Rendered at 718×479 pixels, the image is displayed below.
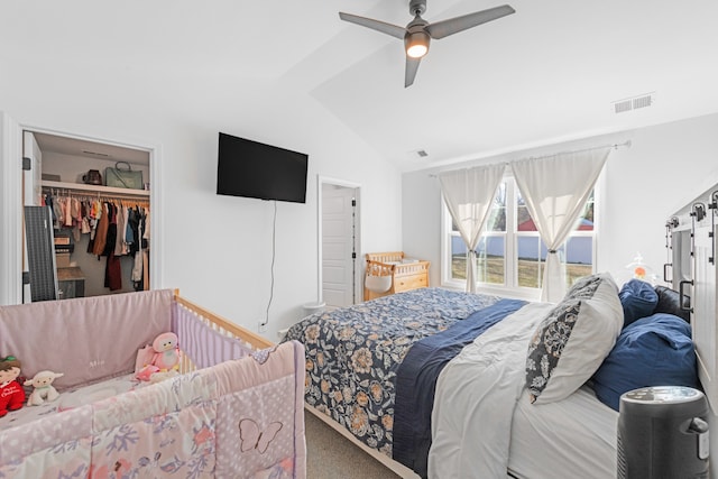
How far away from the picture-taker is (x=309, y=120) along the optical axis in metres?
3.82

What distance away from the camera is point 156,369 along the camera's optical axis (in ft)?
5.99

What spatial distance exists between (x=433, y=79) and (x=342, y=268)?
2801mm

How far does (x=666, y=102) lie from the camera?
110 inches

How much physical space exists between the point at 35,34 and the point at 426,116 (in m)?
3.28

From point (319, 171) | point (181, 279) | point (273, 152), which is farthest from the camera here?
point (319, 171)

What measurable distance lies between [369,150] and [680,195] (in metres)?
3.45

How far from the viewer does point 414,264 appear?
14.9 ft

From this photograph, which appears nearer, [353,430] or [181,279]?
[353,430]

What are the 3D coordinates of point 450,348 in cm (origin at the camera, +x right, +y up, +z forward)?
(49, -59, 169)

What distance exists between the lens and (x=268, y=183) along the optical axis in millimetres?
3246

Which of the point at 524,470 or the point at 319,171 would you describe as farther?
the point at 319,171

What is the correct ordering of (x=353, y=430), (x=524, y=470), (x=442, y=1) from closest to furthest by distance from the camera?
1. (x=524, y=470)
2. (x=353, y=430)
3. (x=442, y=1)

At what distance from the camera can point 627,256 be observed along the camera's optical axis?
10.7ft

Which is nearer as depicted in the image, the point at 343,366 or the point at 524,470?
the point at 524,470

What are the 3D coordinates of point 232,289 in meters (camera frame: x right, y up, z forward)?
(-1.27, -0.51, 3.15)

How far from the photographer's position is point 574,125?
10.8 feet

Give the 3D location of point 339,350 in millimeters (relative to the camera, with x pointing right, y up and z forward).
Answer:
(-122, -688, 1935)

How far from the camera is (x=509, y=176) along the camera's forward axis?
4.12m

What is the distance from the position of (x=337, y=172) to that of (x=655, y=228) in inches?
138

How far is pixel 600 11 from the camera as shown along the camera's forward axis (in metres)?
2.10

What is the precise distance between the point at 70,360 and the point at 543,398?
7.79 ft

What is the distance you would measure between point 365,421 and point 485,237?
3.36 metres
